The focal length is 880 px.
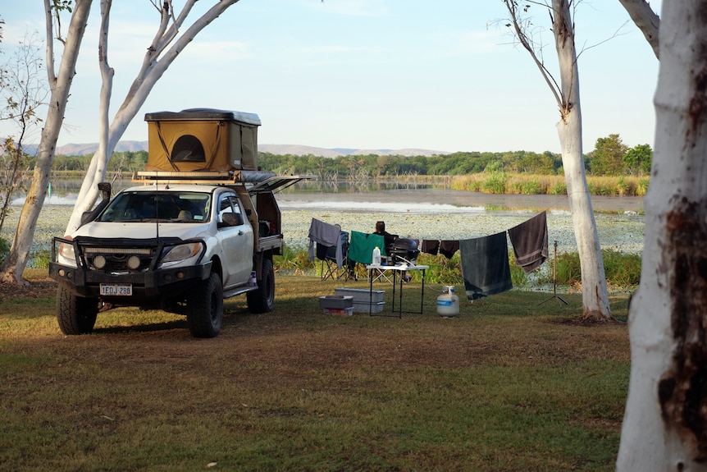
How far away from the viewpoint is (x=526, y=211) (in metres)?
44.4

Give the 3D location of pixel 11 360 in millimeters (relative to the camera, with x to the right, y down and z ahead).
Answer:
(-3326, 1214, 8609)

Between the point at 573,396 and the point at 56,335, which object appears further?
the point at 56,335

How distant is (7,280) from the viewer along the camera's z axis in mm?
14969

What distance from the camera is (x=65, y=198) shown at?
60375 millimetres

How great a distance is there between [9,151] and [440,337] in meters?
10.4

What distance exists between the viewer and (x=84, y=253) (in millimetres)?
10023

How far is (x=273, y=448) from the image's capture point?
5.75 metres

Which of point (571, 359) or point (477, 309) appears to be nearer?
point (571, 359)

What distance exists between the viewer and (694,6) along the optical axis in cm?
361

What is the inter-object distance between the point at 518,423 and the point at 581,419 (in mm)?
589

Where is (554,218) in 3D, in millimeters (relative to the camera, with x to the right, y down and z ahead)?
(8759, -749, 38469)

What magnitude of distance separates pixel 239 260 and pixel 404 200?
47.3 metres

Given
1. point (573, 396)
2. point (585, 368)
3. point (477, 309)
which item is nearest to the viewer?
point (573, 396)

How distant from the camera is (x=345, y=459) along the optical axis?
5.60 metres

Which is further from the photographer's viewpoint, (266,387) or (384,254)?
(384,254)

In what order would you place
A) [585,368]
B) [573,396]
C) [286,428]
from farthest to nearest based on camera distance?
[585,368]
[573,396]
[286,428]

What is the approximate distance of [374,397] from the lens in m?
7.34

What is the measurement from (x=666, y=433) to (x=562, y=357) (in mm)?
6042

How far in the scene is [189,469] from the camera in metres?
5.33

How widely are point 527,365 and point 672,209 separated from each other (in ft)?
18.2

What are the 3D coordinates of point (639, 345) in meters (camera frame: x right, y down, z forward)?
(1.16, 0.45, 3.60)

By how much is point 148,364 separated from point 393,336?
3.22 metres
